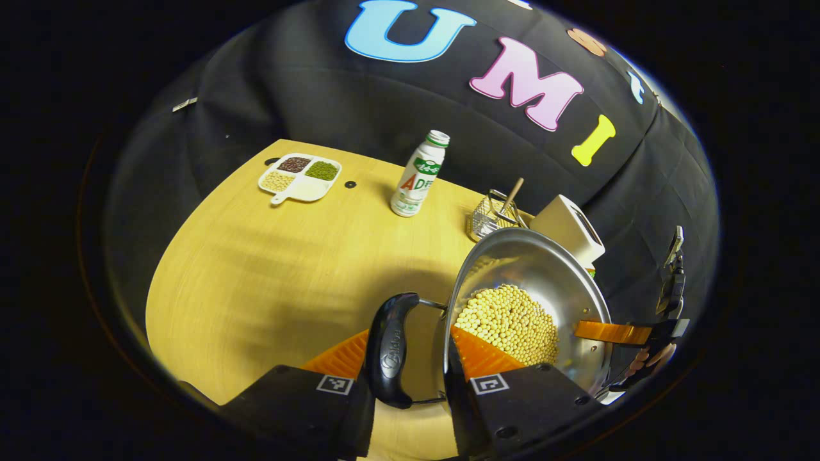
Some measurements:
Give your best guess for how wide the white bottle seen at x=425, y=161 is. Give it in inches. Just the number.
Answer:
2.3
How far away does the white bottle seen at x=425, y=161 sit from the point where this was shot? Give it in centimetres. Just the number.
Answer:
33.1
